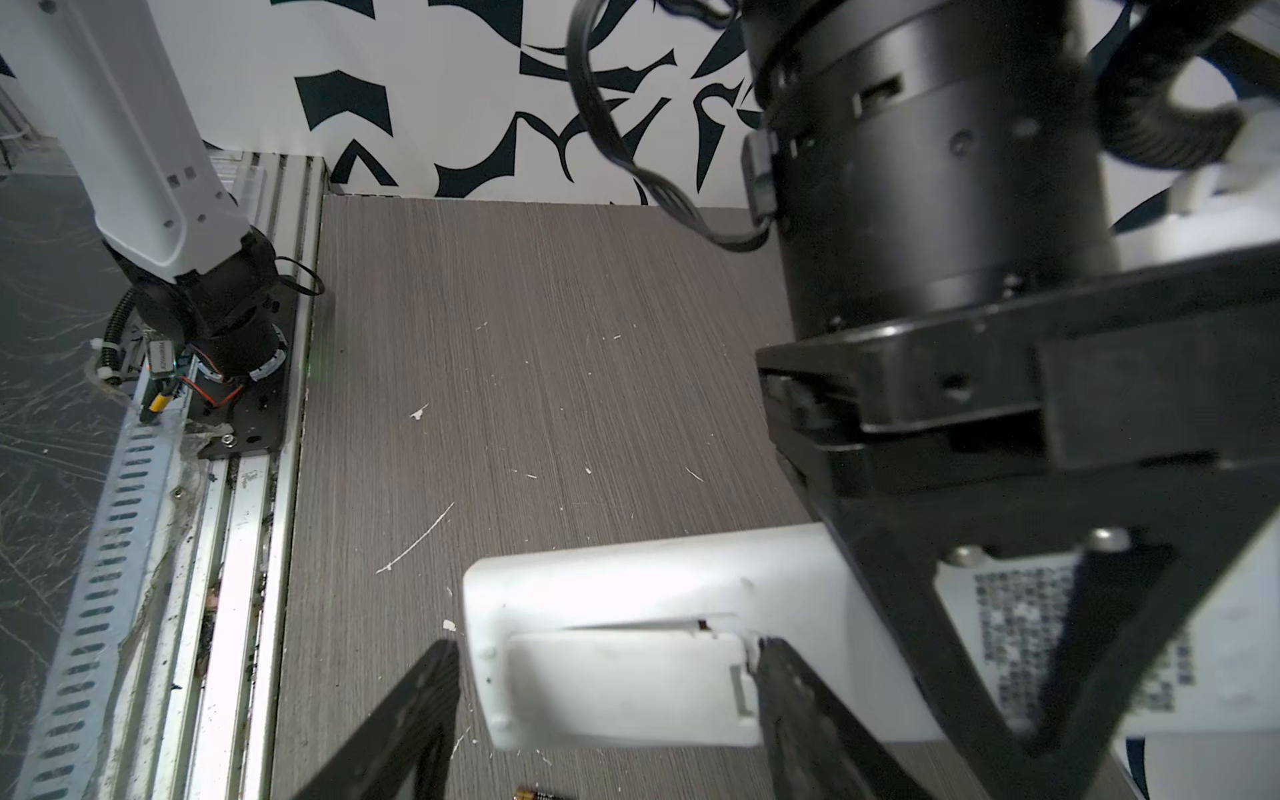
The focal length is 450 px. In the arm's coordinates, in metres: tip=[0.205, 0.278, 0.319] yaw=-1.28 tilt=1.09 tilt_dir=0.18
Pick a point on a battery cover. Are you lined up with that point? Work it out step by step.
Battery cover: at (624, 685)
Where the gripper would land, going straight down: (593, 671)
Gap right in the image ≈ 0.008 m
Gap up in the image ≈ -0.002 m
Image right, in the arm's axes = (cos(yaw), sin(yaw)) = (cos(-1.28), sin(-1.28)) = (0.287, -0.958)
Image up, in the arm's axes = (-sin(yaw), cos(yaw)) = (0.958, 0.287)
Move = gap right × image right + gap up × image up = 0.008 × (0.287, -0.958) + (-0.002) × (0.958, 0.287) = (0.000, -0.008) m
Target = tip + move = (0.205, 0.278) + (0.000, -0.008) = (0.205, 0.270) m
Length of the move = √(0.000² + (-0.008)²) = 0.008 m
Lined up (within 0.02 m)? 0.008 < 0.02, so yes
